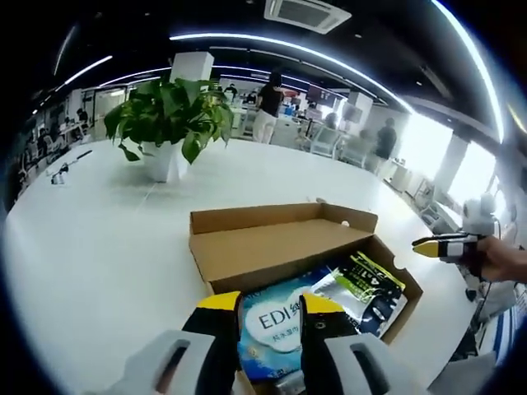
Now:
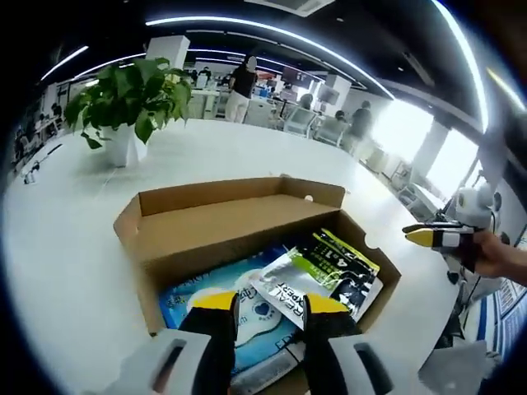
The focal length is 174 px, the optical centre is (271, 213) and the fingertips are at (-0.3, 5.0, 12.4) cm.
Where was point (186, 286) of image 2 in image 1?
[245, 301]
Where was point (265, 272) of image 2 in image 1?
[314, 289]
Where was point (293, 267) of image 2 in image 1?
[336, 285]
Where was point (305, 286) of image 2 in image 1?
[345, 301]
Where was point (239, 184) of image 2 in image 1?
[284, 209]
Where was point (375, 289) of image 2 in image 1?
[401, 303]
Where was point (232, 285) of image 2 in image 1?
[286, 299]
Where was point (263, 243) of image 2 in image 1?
[311, 264]
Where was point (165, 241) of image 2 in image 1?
[225, 261]
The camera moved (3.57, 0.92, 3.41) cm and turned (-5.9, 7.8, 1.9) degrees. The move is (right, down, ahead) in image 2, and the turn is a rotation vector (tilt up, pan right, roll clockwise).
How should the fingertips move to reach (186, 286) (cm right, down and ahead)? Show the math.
Match in image 1: (245, 301)
Lens distortion: too large to triangulate
Depth ≈ 15.8 cm
Right of the camera ≈ -9.1 cm
Down from the camera ≈ 7.8 cm
From the fingertips = (right, down, depth) - fingertips = (-9.1, 7.8, 15.8) - (-0.3, 5.0, 12.4) = (-8.8, 2.8, 3.4) cm
Between the fingers? no
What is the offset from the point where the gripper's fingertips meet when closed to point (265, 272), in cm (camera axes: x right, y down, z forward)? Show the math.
Match in image 1: (314, 289)
Lens distortion: too large to triangulate
Depth ≈ 18.5 cm
Right of the camera ≈ -0.7 cm
Down from the camera ≈ 6.5 cm
From the fingertips = (right, down, depth) - fingertips = (-0.7, 6.5, 18.5) - (-0.3, 5.0, 12.4) = (-0.4, 1.5, 6.1) cm
Between the fingers? no
